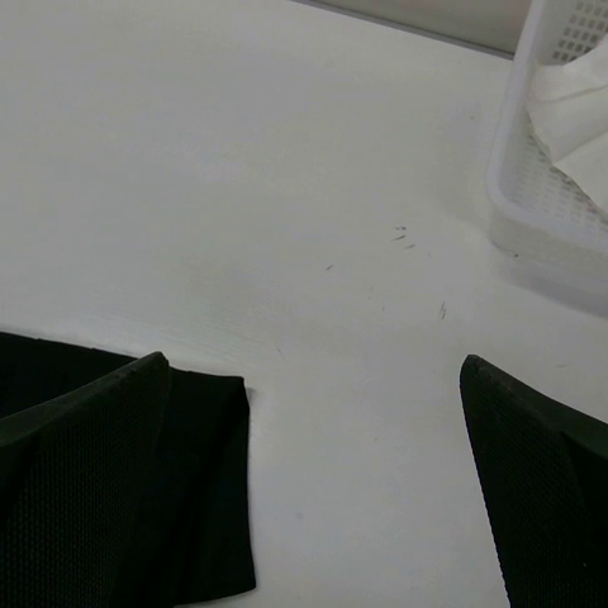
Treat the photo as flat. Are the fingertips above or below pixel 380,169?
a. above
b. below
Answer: b
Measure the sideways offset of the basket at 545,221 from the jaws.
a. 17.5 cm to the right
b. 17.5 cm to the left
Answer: a
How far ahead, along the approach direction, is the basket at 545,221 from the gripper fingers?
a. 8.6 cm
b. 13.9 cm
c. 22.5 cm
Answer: c
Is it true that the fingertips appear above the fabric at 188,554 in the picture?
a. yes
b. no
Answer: a
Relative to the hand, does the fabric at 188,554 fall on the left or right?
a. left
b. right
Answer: a
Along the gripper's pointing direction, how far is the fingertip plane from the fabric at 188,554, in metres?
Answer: 0.013 m
